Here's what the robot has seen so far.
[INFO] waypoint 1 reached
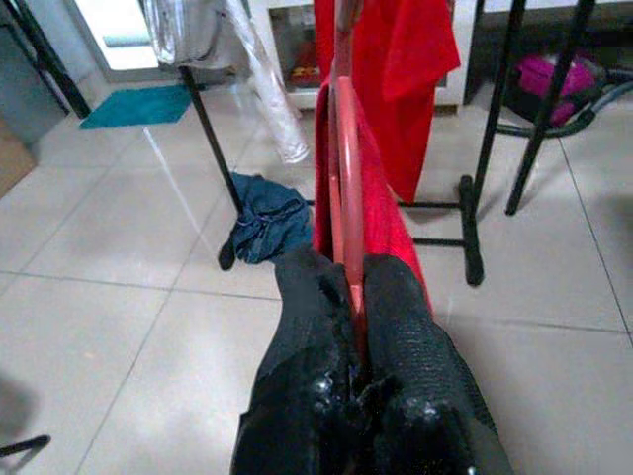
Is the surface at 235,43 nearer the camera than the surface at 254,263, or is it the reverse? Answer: The surface at 235,43 is nearer the lens.
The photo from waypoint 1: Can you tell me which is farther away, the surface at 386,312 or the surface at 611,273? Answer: The surface at 611,273 sits farther back.
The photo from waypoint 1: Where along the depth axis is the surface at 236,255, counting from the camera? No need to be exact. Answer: It's about 1.15 m away.
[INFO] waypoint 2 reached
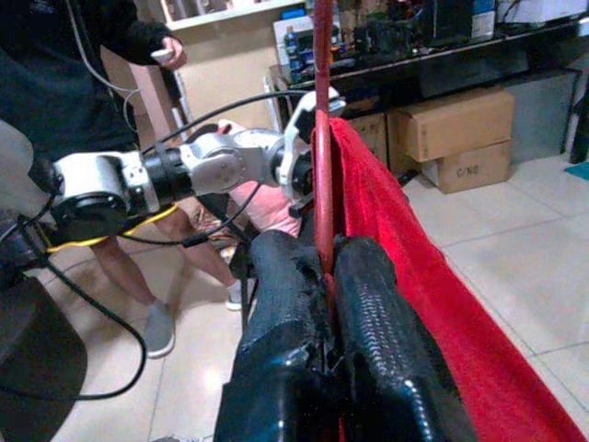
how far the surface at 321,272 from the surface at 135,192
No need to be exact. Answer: roughly 0.33 m
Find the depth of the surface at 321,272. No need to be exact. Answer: Looks like 0.08 m.
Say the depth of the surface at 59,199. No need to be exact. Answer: Its depth is about 0.32 m.
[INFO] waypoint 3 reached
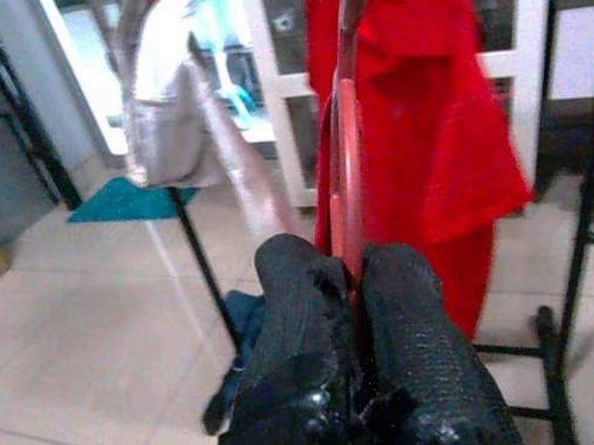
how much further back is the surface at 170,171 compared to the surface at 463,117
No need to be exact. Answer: Estimated 0.21 m.
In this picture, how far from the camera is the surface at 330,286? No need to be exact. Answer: About 0.08 m.
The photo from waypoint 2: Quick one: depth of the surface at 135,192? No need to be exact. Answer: I'd estimate 0.37 m.
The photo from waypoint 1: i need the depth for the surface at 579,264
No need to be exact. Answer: Roughly 0.97 m.
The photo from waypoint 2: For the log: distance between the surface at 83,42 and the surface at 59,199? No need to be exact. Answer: I'd say 0.82 m.
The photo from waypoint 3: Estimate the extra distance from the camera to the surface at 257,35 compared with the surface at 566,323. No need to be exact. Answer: I'd say 0.46 m.
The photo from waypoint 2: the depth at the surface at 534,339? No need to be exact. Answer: About 1.03 m from the camera.
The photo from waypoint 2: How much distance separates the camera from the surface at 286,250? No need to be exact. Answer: Looks like 0.09 m.
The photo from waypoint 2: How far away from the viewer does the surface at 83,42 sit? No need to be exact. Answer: I'd estimate 0.95 m.
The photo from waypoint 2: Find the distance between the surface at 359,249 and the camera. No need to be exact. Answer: The depth is 0.08 m.
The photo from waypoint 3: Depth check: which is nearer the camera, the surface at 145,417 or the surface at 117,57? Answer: the surface at 117,57
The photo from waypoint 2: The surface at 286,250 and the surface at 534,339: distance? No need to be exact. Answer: Somewhere around 1.22 m.
